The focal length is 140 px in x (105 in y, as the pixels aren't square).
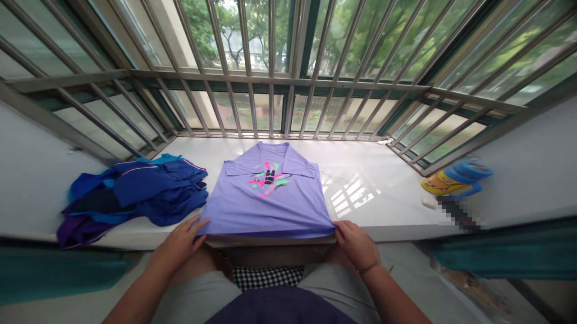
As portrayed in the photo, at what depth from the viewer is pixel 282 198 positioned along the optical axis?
0.57 meters

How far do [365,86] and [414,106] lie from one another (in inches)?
15.21

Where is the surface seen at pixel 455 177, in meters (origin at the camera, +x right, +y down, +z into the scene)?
(0.698, 0.108, 0.570)

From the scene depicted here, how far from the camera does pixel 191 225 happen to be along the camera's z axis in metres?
0.44

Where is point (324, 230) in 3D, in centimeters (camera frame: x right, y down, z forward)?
(13.5, 32.9, 47.7)

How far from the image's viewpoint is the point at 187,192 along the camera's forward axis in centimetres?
53.0

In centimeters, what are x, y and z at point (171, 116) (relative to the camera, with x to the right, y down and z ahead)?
(-68.7, -33.3, 85.2)

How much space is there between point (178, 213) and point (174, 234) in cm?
9.4

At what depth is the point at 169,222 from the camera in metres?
0.47

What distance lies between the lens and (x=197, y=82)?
2.187ft

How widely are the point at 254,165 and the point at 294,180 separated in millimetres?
231

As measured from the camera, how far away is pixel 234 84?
2.370ft

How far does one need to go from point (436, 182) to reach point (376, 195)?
1.925ft

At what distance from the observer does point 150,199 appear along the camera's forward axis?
1.505ft

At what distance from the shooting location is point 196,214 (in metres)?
0.49

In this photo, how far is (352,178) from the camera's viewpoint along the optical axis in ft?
4.73
